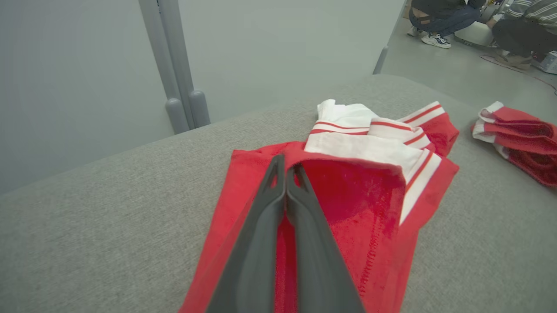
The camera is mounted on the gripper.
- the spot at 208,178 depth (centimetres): 21.1
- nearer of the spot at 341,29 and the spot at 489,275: spot at 489,275
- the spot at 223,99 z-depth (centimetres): 64.6
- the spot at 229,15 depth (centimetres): 50.4
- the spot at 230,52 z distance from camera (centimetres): 56.5
